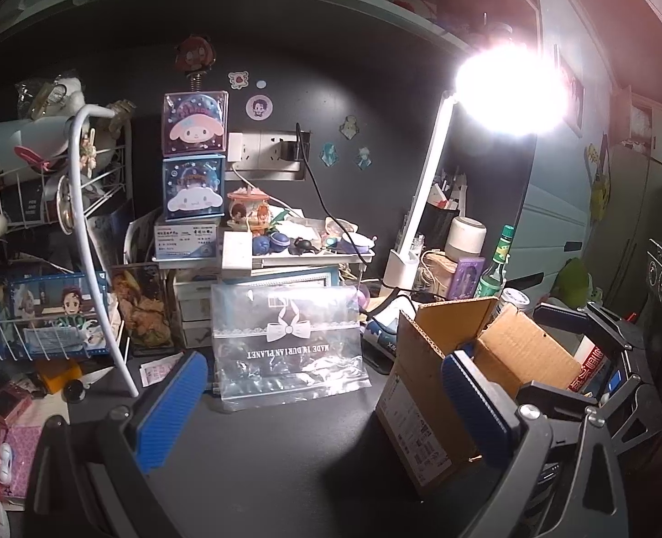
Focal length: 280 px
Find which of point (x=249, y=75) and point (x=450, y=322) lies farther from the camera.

point (x=249, y=75)

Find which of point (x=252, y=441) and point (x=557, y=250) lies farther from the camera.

point (x=557, y=250)

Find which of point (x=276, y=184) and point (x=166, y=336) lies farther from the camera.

point (x=276, y=184)

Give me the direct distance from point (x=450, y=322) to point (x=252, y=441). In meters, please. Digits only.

0.281

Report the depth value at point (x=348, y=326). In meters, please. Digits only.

0.429

